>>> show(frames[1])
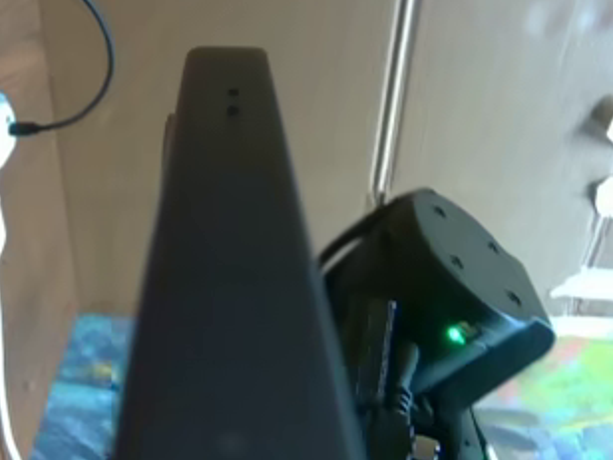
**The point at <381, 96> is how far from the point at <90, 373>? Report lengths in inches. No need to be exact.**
25 inches.

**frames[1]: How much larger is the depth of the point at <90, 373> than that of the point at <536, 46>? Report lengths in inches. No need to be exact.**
6 inches.

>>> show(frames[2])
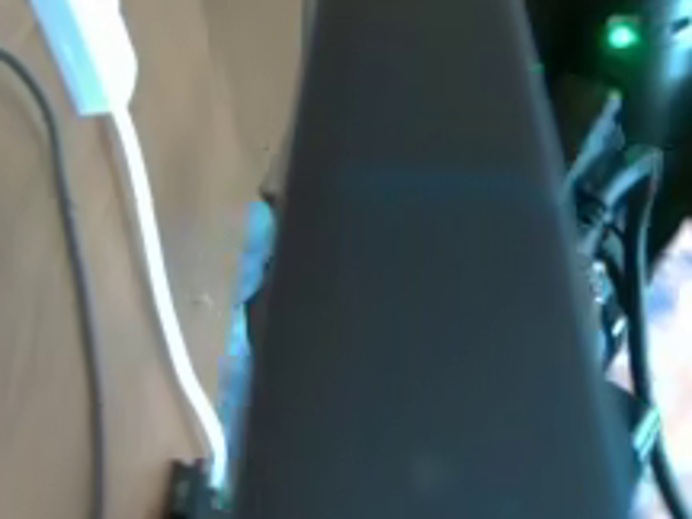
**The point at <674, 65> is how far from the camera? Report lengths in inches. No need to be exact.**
10 inches.

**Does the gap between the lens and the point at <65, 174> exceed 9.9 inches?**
Yes.

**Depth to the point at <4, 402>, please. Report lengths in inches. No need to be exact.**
18 inches.

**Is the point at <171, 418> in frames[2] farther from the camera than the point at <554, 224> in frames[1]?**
No.

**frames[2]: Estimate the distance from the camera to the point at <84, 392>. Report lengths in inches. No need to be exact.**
22 inches.

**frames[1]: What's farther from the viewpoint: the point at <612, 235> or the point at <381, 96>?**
The point at <612, 235>.

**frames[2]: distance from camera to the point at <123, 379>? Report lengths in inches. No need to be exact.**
24 inches.

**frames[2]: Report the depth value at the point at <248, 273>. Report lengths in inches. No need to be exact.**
37 inches.

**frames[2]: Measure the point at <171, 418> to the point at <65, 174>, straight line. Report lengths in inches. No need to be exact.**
8 inches.

